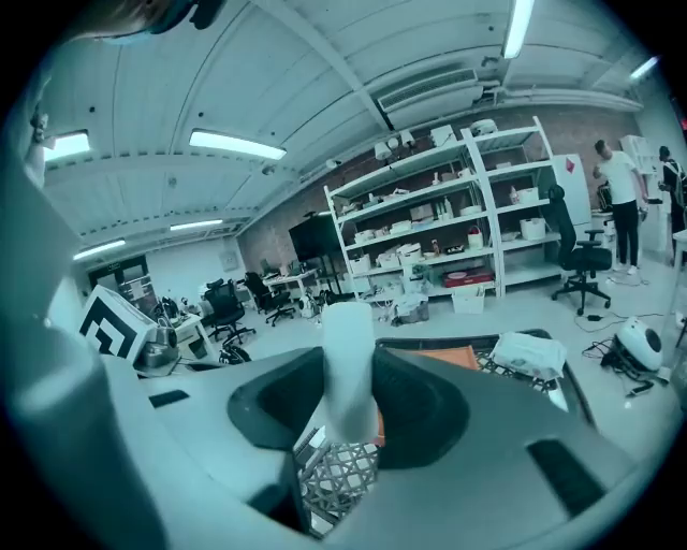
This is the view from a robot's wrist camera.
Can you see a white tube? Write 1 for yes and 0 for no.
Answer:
1
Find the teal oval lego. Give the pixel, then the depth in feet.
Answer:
can't see any teal oval lego
